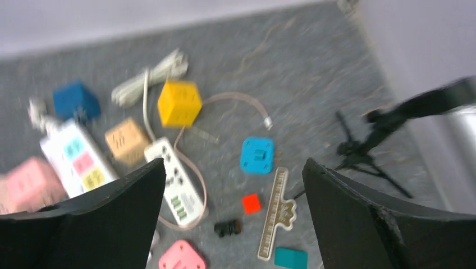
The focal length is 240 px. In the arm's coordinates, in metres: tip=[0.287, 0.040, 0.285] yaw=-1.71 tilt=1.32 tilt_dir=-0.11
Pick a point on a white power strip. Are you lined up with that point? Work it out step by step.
White power strip: pixel (181, 194)
Spot straight below the gripper: (253, 215)
Gap right in the picture ≈ -0.117 m
Gap up in the picture ≈ 0.030 m
Picture right, in the arm's axes = (cos(yaw), sin(yaw)) = (cos(-1.71), sin(-1.71)) = (-0.139, -0.990)
Picture up, in the arm's axes = (-sin(yaw), cos(yaw)) = (0.990, -0.139)
Move = gap right · picture right + gap up · picture up = -0.117 · (-0.139, -0.990) + 0.030 · (0.990, -0.139) = (0.046, 0.112) m
New position = tip + move = (0.287, 0.040) + (0.046, 0.112) = (0.333, 0.152) m
Distance to move = √(0.046² + 0.112²) = 0.121 m
Lined up (within 0.02 m)? 0.121 ≥ 0.02, so no
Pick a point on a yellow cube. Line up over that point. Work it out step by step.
Yellow cube: pixel (179, 103)
Spot straight below the gripper: (253, 215)
Gap right in the picture ≈ -0.121 m
Gap up in the picture ≈ 0.176 m
Picture right, in the arm's axes = (cos(yaw), sin(yaw)) = (cos(-1.71), sin(-1.71)) = (-0.139, -0.990)
Picture up, in the arm's axes = (-sin(yaw), cos(yaw)) = (0.990, -0.139)
Move = gap right · picture right + gap up · picture up = -0.121 · (-0.139, -0.990) + 0.176 · (0.990, -0.139) = (0.191, 0.095) m
New position = tip + move = (0.287, 0.040) + (0.191, 0.095) = (0.478, 0.135) m
Distance to move = √(0.191² + 0.095²) = 0.213 m
Already lined up (within 0.02 m)? 0.213 ≥ 0.02, so no
